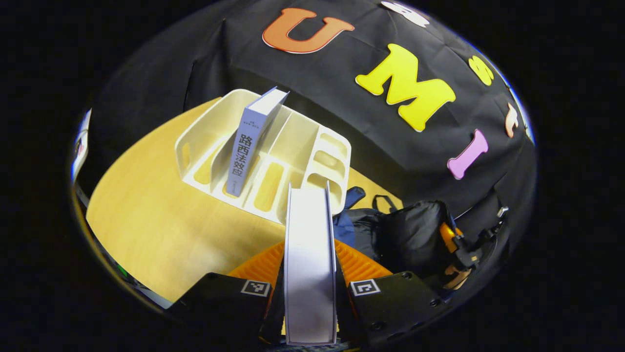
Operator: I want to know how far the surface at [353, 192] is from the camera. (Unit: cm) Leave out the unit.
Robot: 56.8
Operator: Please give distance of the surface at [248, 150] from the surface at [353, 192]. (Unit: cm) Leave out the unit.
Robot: 44.1
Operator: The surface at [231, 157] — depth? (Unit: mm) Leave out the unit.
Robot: 244
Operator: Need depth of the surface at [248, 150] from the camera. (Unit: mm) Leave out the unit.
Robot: 230
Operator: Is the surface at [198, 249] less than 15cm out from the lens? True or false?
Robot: false
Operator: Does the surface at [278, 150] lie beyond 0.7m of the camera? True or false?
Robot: false
